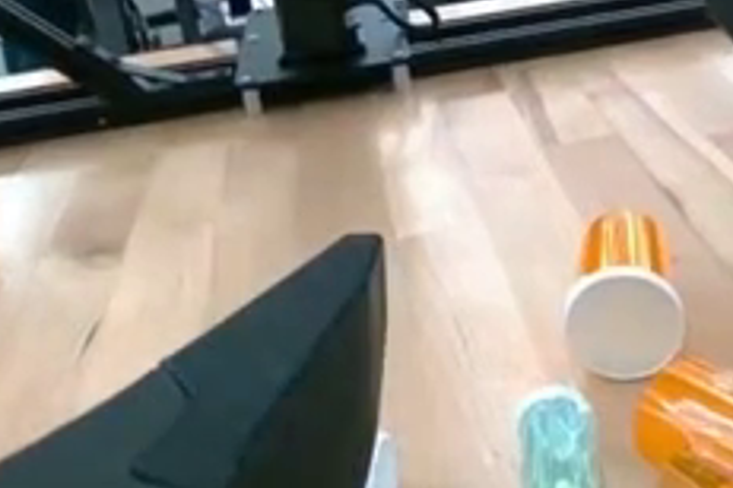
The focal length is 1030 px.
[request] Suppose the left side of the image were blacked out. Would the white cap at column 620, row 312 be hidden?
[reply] No
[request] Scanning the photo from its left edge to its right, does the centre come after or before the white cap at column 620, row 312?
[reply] Before
